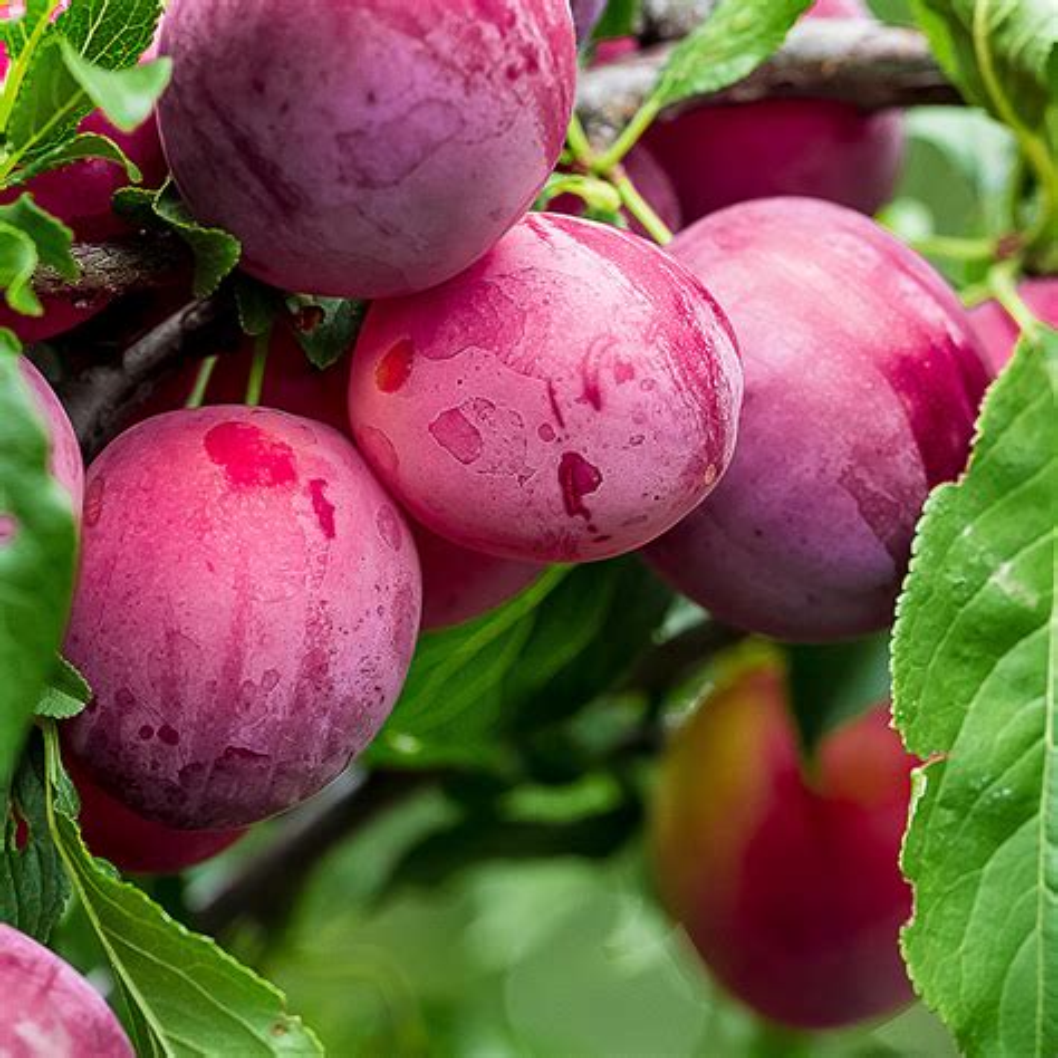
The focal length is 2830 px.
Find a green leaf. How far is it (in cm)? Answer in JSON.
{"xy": [523, 664], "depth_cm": 38.8}
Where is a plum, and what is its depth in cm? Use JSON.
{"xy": [824, 418], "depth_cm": 32.3}
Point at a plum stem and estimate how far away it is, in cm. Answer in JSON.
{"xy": [257, 369], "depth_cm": 30.6}
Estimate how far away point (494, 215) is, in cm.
28.5
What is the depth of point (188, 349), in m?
0.308
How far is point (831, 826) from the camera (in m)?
0.489
